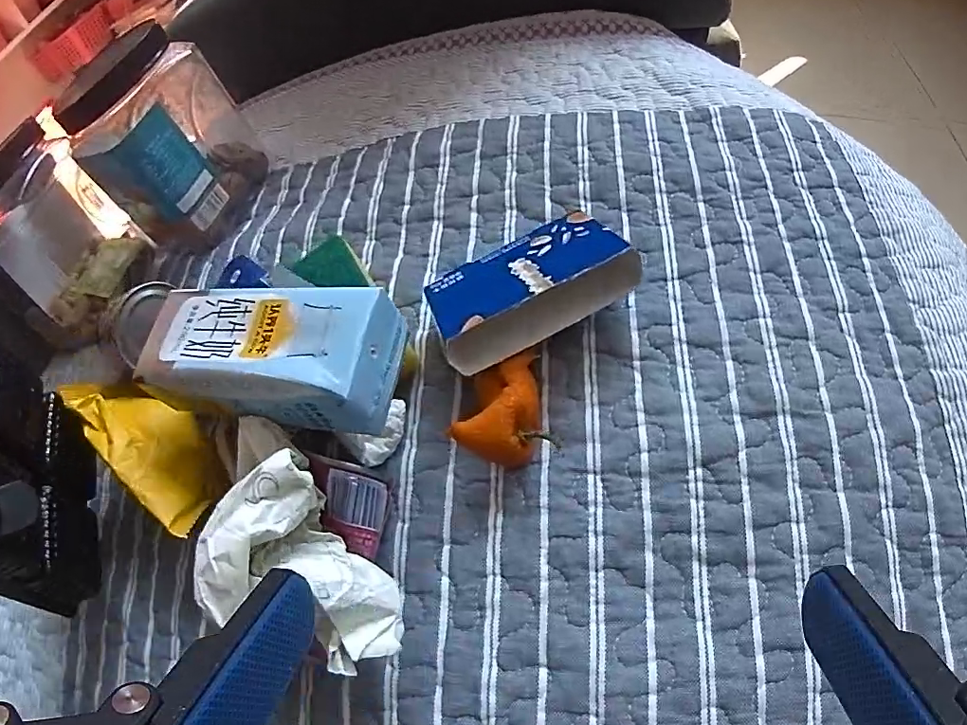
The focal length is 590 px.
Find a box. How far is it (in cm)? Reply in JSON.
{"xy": [497, 306], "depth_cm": 24.3}
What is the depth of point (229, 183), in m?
0.339
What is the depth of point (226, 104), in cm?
31.6
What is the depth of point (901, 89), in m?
0.743
